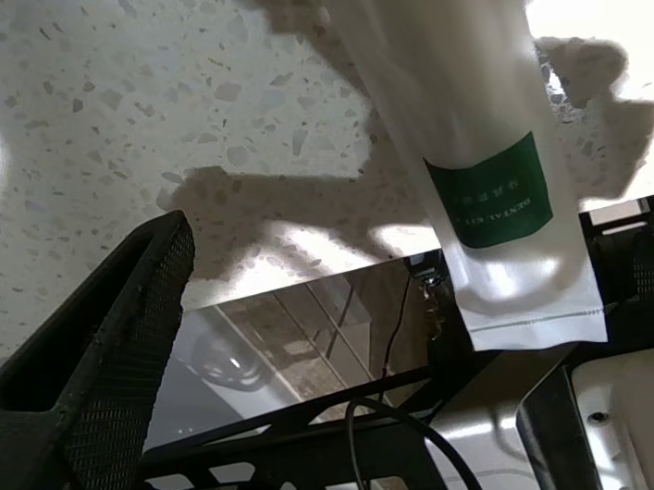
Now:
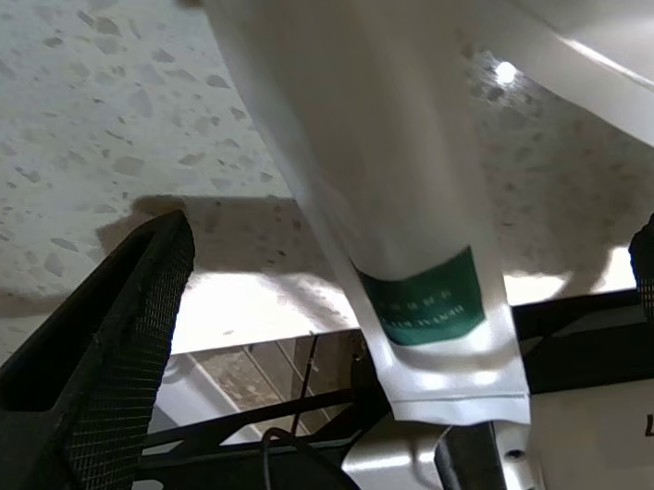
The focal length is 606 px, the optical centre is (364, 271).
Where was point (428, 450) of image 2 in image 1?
[509, 416]
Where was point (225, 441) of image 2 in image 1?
[312, 421]
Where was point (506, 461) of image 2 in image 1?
[590, 426]
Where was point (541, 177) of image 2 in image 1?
[593, 67]
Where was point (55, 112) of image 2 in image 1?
[168, 45]
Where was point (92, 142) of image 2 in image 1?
[197, 71]
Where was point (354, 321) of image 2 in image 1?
[430, 242]
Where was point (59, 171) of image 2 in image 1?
[170, 103]
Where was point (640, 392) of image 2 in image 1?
out of view
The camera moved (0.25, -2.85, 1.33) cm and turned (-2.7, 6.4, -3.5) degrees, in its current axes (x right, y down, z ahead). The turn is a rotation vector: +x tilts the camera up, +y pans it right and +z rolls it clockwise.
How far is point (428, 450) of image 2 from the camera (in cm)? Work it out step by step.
Same point in image 1: (509, 416)
Lens distortion: small
Without the rotation = (509, 416) rotated by (2.7, -6.4, 3.5) degrees = (430, 390)
Parallax in y = 390 - 450 = -60 px
Pixels from centre = 390 - 271 = 119 px
Depth = (focal length * move down - pixels from centre * move ahead) / parallax = (606 * (-2.85) - 119 * 1.33) / (-60) = (-1727.1 - 158.27) / (-60) = -1885.37 / (-60) = 31.4 cm
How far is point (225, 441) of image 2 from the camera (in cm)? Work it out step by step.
Same point in image 1: (312, 421)
Lens distortion: small
Without the rotation = (312, 421) rotated by (2.7, -6.4, 3.5) degrees = (235, 388)
Parallax in y = 388 - 441 = -53 px
Pixels from centre = 388 - 271 = 117 px
Depth = (focal length * move down - pixels from centre * move ahead) / parallax = (606 * (-2.85) - 117 * 1.33) / (-53) = (-1727.1 - 155.61) / (-53) = -1882.71 / (-53) = 35.5 cm
